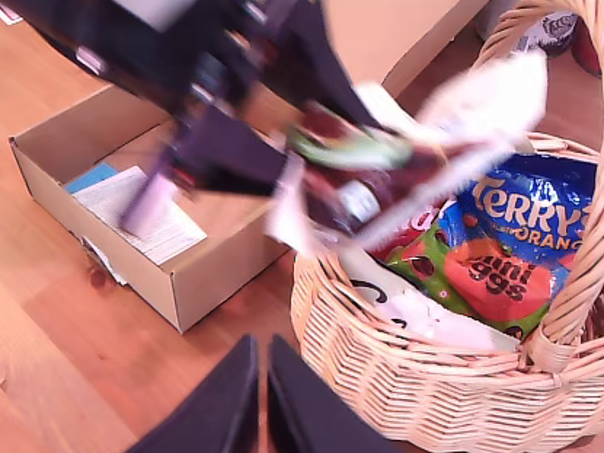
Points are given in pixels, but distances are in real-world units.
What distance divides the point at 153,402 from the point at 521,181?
27.2 centimetres

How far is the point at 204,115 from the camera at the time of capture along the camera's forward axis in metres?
0.262

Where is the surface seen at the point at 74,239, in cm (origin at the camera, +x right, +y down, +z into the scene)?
(-18.6, 1.1, 52.7)

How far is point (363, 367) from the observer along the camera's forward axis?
36.3 centimetres

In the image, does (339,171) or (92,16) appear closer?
(92,16)

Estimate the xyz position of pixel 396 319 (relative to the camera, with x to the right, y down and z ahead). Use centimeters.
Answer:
(5.2, 5.2, 37.3)

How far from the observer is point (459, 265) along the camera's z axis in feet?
1.305

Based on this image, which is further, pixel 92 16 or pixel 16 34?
pixel 16 34

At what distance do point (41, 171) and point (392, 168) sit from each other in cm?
31.9

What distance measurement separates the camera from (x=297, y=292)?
40.1 centimetres

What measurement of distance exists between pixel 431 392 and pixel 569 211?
0.447 ft

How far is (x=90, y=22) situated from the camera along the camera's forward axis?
25.2cm

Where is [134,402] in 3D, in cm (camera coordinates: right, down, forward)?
(-11.2, 11.8, 43.5)

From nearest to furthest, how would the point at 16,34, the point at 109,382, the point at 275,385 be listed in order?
the point at 275,385 < the point at 109,382 < the point at 16,34

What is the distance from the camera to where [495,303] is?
0.386 meters

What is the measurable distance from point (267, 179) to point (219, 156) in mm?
25

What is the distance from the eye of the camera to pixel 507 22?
358mm

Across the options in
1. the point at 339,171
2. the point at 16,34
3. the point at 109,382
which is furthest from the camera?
the point at 16,34

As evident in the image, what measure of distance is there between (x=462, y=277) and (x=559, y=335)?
91 mm

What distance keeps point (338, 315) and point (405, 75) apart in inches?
10.24

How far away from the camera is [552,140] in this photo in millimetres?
431

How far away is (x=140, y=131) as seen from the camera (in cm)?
59.0
